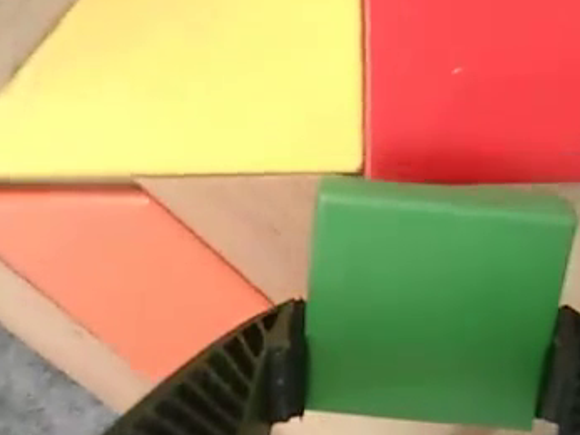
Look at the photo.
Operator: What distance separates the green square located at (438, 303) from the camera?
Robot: Approx. 110 millimetres.
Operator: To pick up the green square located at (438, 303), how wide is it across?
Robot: Approx. 35 millimetres.
